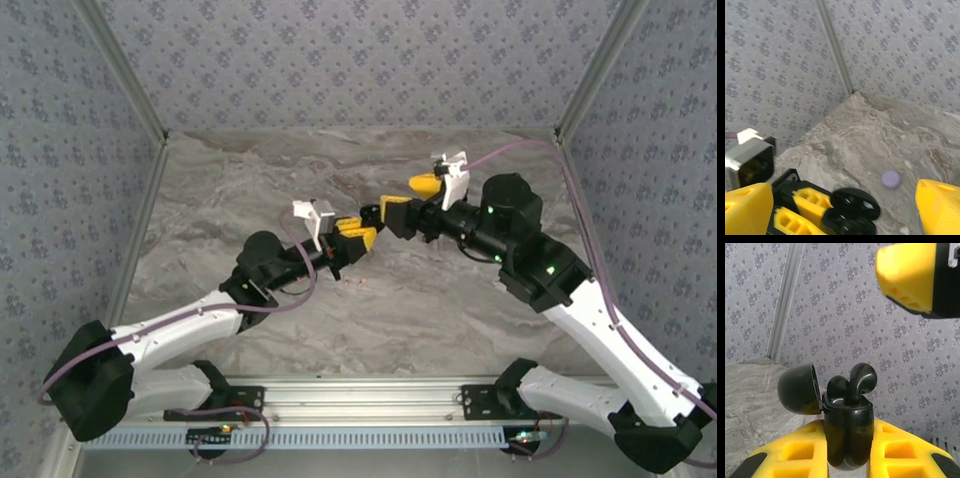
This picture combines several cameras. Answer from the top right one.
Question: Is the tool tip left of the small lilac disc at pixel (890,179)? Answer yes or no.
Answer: Yes.

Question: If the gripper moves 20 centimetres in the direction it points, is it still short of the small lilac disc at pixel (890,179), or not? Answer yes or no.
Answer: Yes.

